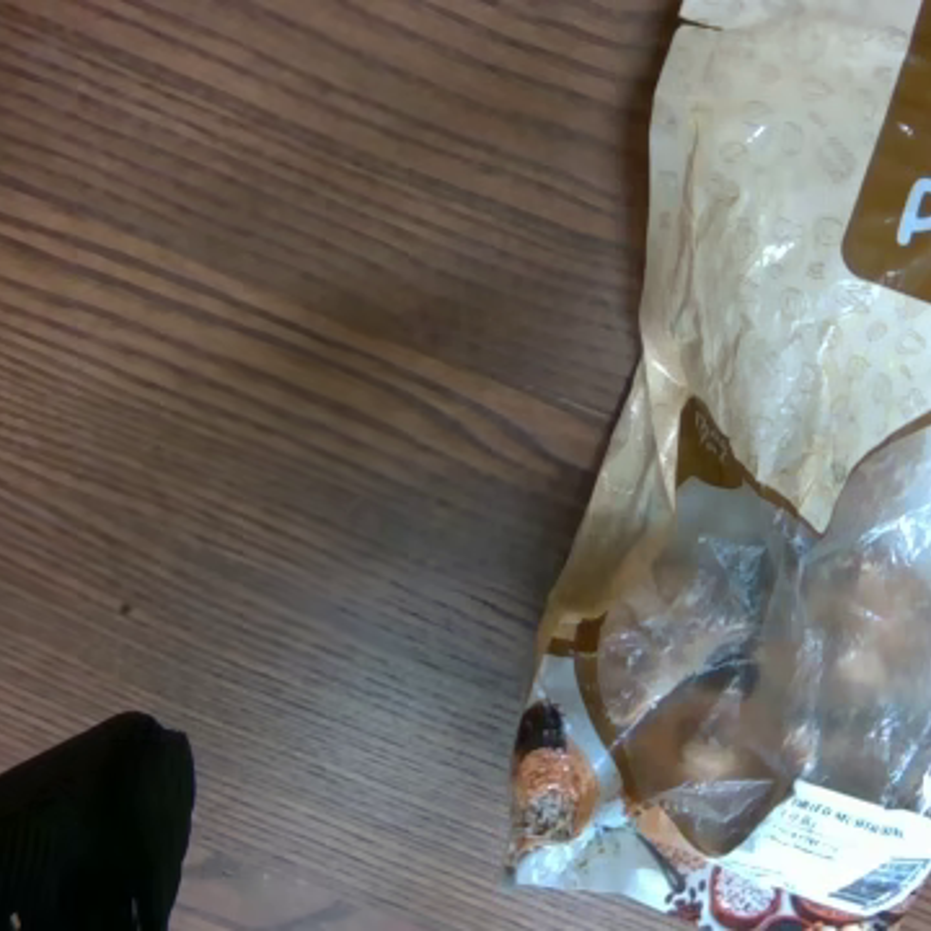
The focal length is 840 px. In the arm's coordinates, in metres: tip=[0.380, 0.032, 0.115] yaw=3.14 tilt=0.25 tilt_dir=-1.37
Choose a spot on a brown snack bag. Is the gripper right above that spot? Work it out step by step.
Brown snack bag: at (883, 518)
Where the gripper would land: (596, 510)
Offset right in the image ≈ 0.059 m
Offset up in the image ≈ 0.007 m
Image right, in the arm's axes = (cos(yaw), sin(yaw)) = (cos(3.14), sin(3.14)) = (-1.000, 0.002)
Image up, in the arm's axes = (-sin(yaw), cos(yaw)) = (-0.002, -1.000)
Move = offset right * image right + offset up * image up = 0.059 * (-1.000, 0.002) + 0.007 * (-0.002, -1.000) = (-0.059, -0.007) m
New position = tip + move = (0.380, 0.032) + (-0.059, -0.007) = (0.321, 0.025) m
Length of the move = sqrt((-0.059)^2 + (-0.007)^2) = 0.059 m
Lined up (within 0.02 m)? 0.059 >= 0.02, so no
